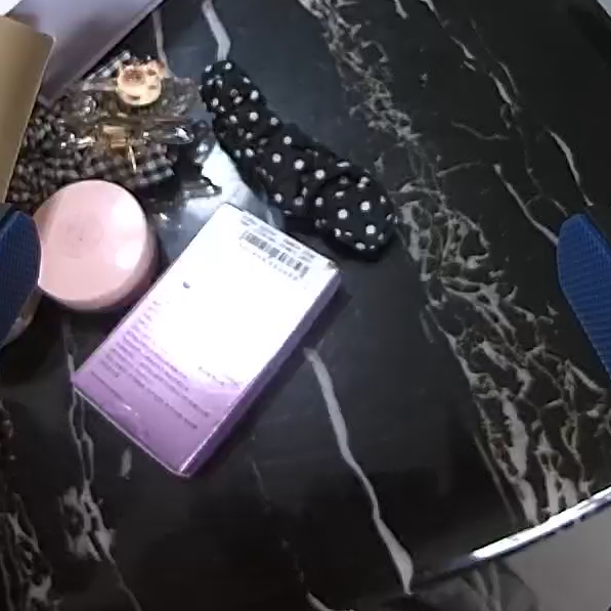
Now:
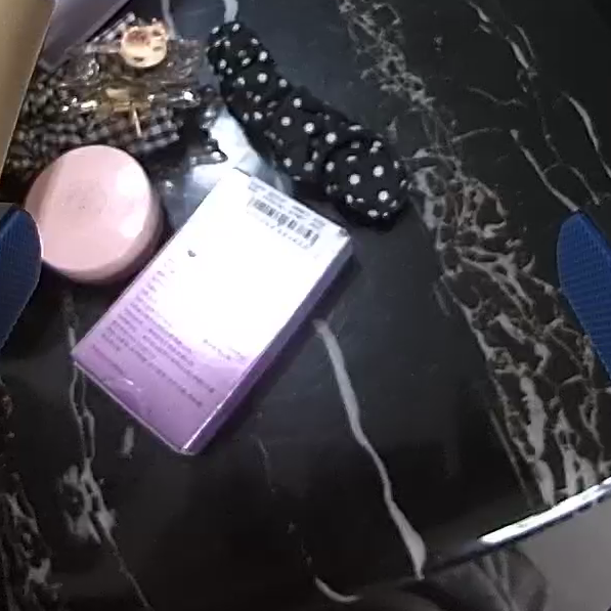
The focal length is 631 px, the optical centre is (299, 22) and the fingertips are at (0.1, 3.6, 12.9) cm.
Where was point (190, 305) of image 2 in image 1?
[185, 333]
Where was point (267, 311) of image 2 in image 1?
[259, 338]
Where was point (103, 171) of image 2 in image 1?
[100, 204]
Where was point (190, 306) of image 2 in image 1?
[185, 334]
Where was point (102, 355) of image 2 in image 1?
[101, 381]
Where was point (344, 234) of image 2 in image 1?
[333, 266]
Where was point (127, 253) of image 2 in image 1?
[124, 283]
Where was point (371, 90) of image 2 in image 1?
[358, 126]
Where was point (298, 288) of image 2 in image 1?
[288, 317]
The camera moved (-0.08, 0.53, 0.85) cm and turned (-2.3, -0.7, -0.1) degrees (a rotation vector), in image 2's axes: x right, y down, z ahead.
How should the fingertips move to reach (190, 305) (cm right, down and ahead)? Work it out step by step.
In image 1: (185, 333)
Lens distortion: too large to triangulate
Depth by eye: about 18.6 cm
Right of the camera: about -3.5 cm
Down from the camera: about 9.1 cm
From the fingertips = (right, down, depth) - fingertips = (-3.5, 9.1, 18.6) - (0.1, 3.6, 12.9) = (-3.6, 5.5, 5.7) cm
Would the fingertips close on that exact spot? no
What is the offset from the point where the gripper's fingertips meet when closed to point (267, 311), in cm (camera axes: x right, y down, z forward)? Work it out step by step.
In image 1: (259, 338)
Lens distortion: too large to triangulate
Depth by eye: about 18.2 cm
Right of the camera: about -1.0 cm
Down from the camera: about 9.0 cm
From the fingertips = (right, down, depth) - fingertips = (-1.0, 9.0, 18.2) - (0.1, 3.6, 12.9) = (-1.1, 5.4, 5.3) cm
Would the fingertips close on that exact spot? no
